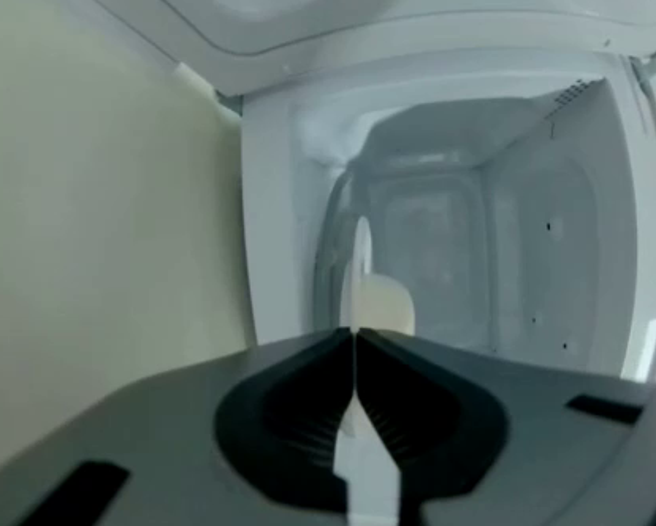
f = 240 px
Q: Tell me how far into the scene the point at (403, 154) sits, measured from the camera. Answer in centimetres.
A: 26.1 centimetres
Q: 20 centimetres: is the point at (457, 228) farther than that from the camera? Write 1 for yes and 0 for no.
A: 1
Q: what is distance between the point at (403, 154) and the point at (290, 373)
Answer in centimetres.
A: 27.1 centimetres
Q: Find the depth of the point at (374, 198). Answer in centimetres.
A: 32.3 centimetres
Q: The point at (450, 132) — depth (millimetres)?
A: 190 millimetres
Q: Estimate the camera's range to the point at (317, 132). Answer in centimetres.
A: 13.4 centimetres
